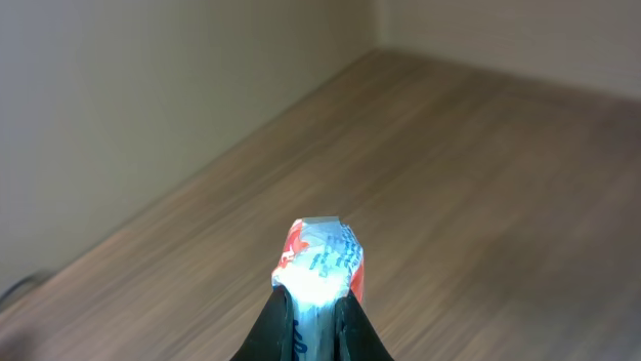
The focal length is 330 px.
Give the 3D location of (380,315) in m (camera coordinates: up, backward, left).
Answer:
(-0.123, -0.302, -0.054)

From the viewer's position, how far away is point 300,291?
0.08m

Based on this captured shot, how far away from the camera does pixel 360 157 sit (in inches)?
17.93

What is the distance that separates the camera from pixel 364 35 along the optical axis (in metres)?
0.62

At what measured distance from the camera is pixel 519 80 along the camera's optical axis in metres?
0.48

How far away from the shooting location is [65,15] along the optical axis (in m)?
0.34

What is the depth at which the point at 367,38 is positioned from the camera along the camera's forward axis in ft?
2.07

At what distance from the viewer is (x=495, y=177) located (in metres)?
0.38

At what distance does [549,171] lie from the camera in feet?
1.19

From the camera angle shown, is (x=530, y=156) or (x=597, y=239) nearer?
(x=597, y=239)

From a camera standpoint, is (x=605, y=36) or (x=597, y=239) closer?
(x=597, y=239)

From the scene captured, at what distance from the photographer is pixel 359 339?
0.06 m

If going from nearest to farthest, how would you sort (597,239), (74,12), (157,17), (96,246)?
(597,239)
(74,12)
(157,17)
(96,246)

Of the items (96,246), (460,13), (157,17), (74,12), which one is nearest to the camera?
(74,12)

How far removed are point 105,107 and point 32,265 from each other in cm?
23.2

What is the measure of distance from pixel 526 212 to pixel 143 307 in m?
0.43

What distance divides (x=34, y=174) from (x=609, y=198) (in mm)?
625

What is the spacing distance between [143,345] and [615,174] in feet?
1.70

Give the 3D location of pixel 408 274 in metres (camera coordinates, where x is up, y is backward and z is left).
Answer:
(-0.091, -0.322, -0.085)

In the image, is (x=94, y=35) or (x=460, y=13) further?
(x=460, y=13)

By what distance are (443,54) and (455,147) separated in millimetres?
238

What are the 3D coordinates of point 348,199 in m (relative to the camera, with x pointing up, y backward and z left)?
(-0.023, -0.409, -0.034)

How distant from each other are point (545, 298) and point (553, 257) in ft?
0.14
